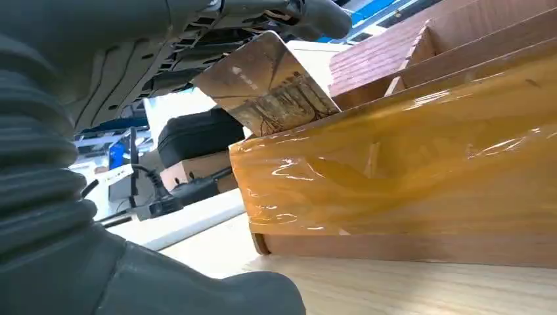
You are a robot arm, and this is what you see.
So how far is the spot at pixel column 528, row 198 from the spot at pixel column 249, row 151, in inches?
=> 5.0
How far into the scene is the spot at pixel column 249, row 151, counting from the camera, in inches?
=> 6.7
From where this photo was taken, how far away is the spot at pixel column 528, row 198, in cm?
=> 9.5
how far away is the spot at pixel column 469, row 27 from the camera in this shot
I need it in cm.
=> 20.4
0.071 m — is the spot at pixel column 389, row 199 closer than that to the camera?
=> no
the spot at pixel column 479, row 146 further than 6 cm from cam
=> yes
